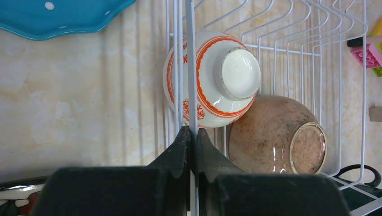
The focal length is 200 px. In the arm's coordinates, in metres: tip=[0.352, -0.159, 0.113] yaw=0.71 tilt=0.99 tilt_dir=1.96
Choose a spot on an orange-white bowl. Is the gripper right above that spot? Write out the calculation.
Orange-white bowl: at (217, 76)
Where the gripper would land: (159, 127)
Gap right in the picture: about 0.028 m
Gap up in the picture: about 0.049 m
Picture right, in the arm's axes = (cos(yaw), sin(yaw)) = (cos(0.71), sin(0.71)) = (0.758, 0.652)
Picture up, in the arm's axes = (-sin(yaw), cos(yaw)) = (-0.652, 0.758)
Move = gap right * picture right + gap up * picture up = 0.028 * (0.758, 0.652) + 0.049 * (-0.652, 0.758) = (-0.011, 0.055) m
Target = tip + move = (0.352, -0.159) + (-0.011, 0.055) = (0.341, -0.104) m
Distance to move = sqrt((-0.011)^2 + 0.055^2) = 0.056 m
Lined up (within 0.02 m)? 0.056 >= 0.02, so no
